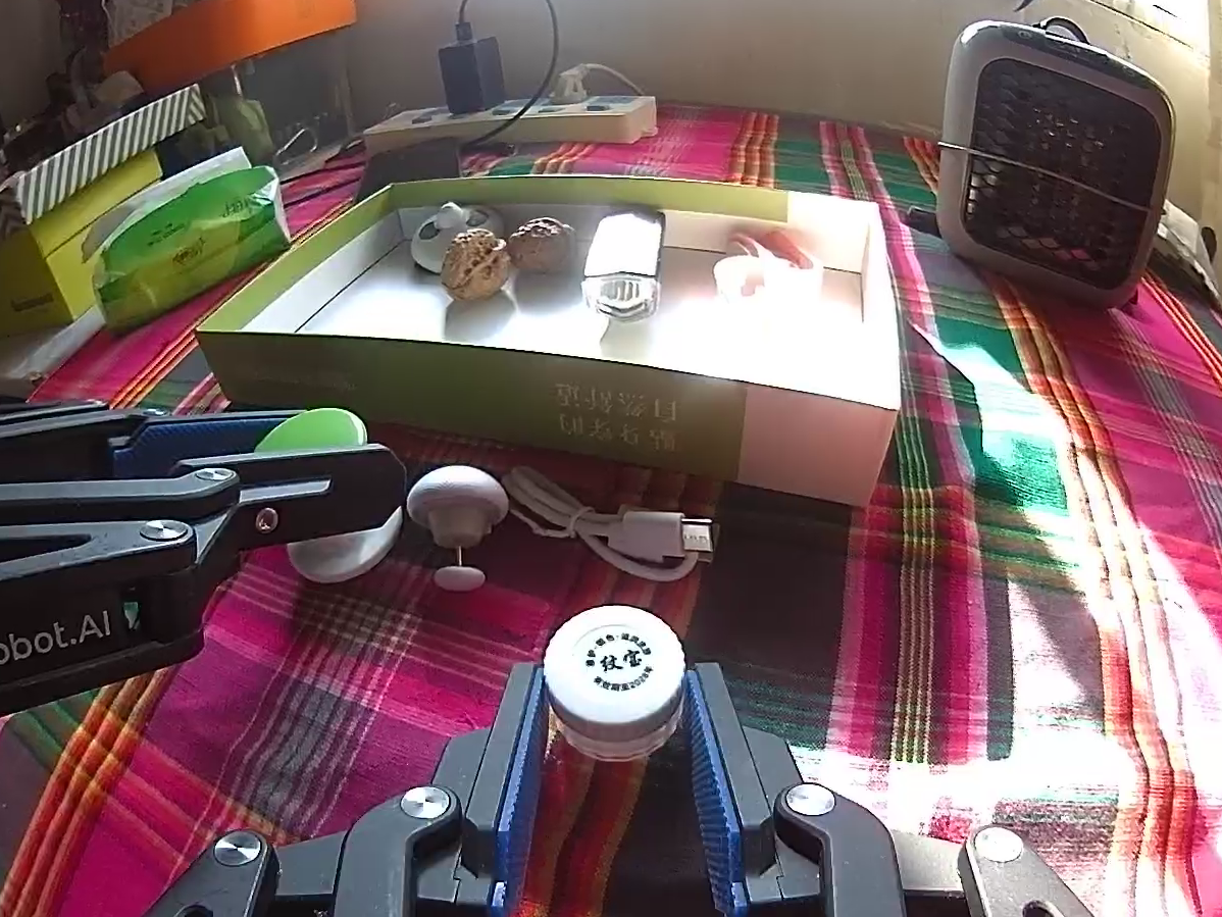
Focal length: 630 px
Input: Can you tell me if the white-capped bottle is right or left of the cloth seen at column 1070, row 656 in this shot?
Output: left
Input: Is the white-capped bottle too wide relative to a 0.5 inches gripper opening?
Output: yes
